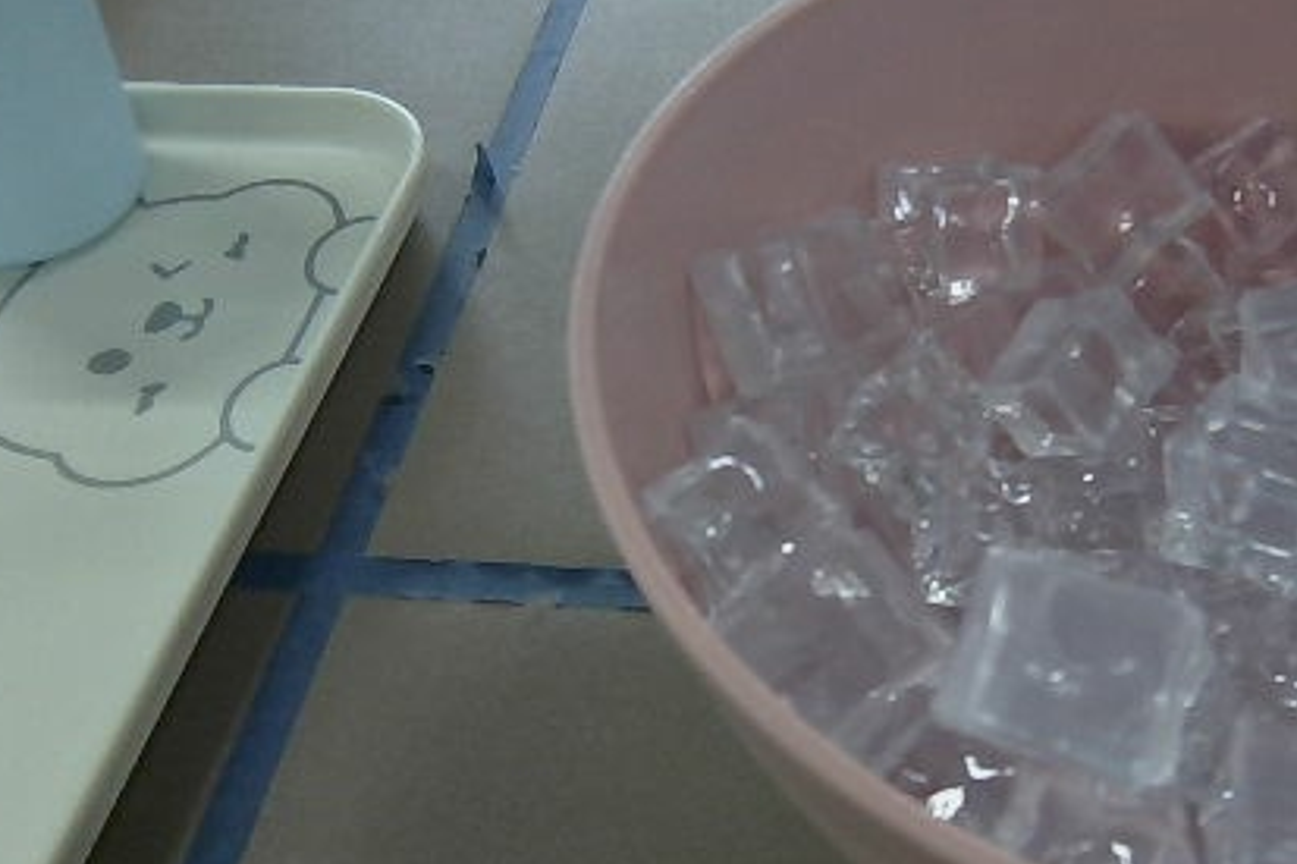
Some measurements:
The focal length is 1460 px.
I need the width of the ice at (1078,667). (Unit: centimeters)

2.6 centimeters

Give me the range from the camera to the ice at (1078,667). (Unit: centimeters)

15.8 centimeters

